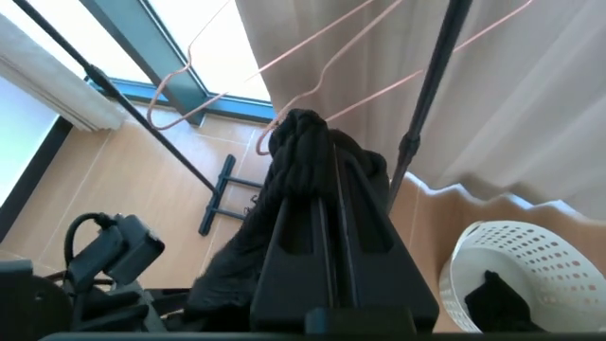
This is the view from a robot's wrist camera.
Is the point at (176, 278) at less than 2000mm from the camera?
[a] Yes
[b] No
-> [a] Yes
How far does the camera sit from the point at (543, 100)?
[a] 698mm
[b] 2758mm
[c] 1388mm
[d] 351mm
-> [a] 698mm
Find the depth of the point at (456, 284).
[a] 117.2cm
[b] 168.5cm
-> [a] 117.2cm
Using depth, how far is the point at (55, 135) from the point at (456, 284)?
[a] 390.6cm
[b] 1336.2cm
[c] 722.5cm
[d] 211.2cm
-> [d] 211.2cm
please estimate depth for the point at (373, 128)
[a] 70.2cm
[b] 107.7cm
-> [b] 107.7cm
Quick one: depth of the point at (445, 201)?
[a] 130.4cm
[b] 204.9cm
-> [a] 130.4cm
